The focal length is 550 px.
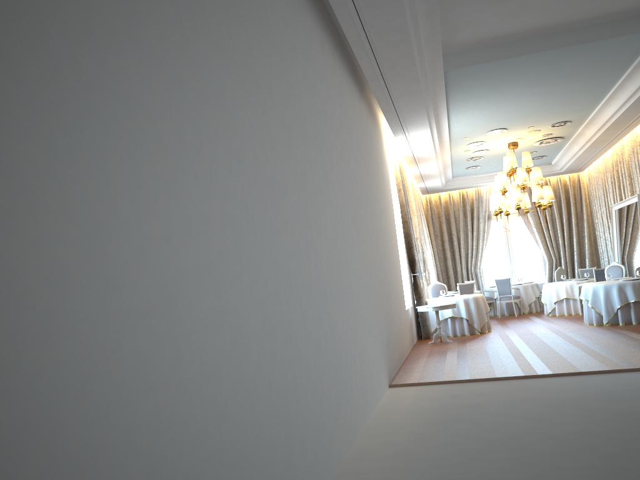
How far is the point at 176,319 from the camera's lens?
85.2 inches

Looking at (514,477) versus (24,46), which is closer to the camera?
(24,46)

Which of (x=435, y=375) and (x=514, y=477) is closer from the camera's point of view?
(x=514, y=477)

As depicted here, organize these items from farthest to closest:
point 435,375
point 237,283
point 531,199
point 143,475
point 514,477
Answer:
point 531,199, point 435,375, point 514,477, point 237,283, point 143,475

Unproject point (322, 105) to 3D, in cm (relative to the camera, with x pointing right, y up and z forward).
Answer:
(2, 132, 542)

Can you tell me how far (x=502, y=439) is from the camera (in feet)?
14.9

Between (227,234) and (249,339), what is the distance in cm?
56

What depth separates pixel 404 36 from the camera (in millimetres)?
6247

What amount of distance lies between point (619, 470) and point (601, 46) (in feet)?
20.9

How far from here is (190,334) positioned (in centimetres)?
226

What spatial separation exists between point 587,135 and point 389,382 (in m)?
8.85

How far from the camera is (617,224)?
13.8 meters

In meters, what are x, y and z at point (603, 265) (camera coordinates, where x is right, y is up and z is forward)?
(8.43, -0.75, 16.49)

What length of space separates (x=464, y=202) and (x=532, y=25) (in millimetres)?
10964

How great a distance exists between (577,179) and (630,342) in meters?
9.98

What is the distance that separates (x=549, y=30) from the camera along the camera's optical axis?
7.72 metres

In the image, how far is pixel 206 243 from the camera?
8.23 ft

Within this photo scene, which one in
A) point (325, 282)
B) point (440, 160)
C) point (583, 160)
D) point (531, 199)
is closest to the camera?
point (325, 282)

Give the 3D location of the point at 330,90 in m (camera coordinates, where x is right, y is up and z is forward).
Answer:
(0.12, 1.61, 5.97)

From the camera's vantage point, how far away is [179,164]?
235 centimetres

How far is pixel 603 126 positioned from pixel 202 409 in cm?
1197

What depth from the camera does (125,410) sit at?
1778 millimetres

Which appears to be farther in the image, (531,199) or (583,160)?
(531,199)
